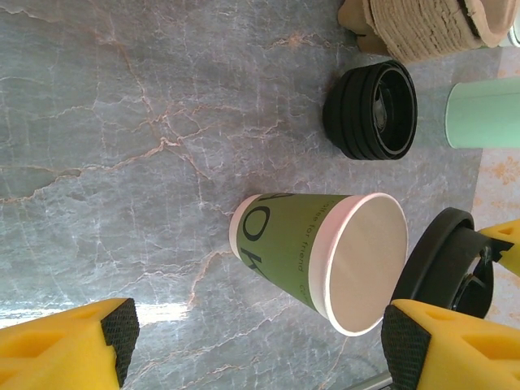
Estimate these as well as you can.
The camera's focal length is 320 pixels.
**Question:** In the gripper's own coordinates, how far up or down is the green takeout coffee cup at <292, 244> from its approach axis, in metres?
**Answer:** down 0.037 m

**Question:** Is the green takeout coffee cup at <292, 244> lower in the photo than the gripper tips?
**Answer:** no

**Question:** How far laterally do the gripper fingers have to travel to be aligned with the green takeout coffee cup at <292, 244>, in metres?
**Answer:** right 0.019 m

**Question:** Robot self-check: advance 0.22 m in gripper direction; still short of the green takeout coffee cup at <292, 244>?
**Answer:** no

